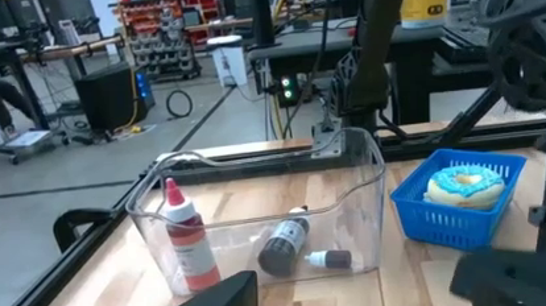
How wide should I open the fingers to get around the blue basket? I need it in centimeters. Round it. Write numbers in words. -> Twelve centimetres
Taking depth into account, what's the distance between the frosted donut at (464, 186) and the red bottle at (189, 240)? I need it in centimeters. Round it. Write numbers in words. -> Twenty-nine centimetres
